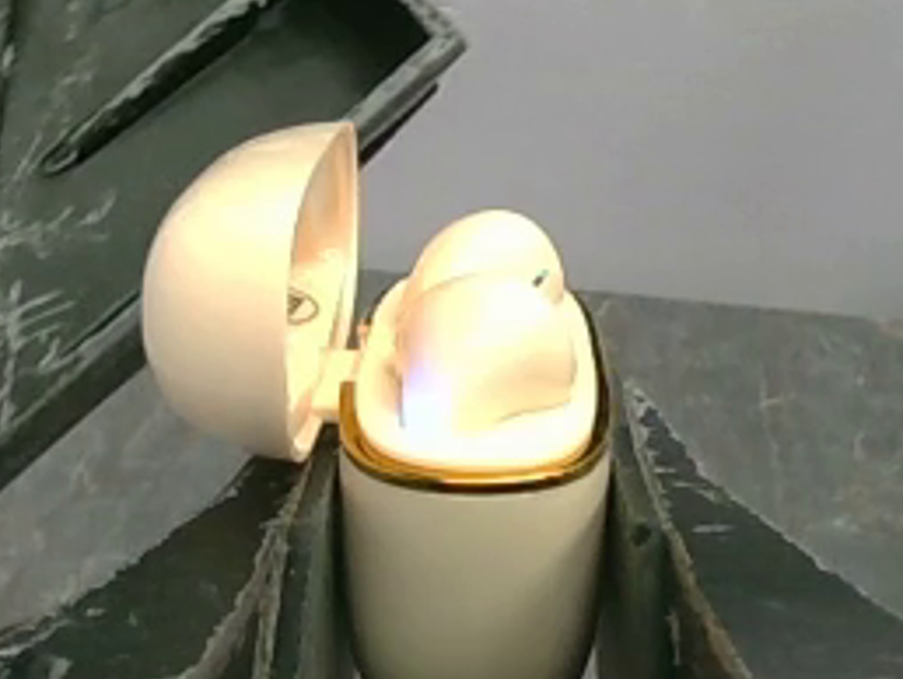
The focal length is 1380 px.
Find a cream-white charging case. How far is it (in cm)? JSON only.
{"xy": [474, 558], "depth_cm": 10.3}
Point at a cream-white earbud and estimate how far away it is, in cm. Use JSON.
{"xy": [484, 348], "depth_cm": 10.6}
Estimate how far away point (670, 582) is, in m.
0.092
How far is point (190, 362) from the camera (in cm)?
10.3
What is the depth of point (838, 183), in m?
0.829
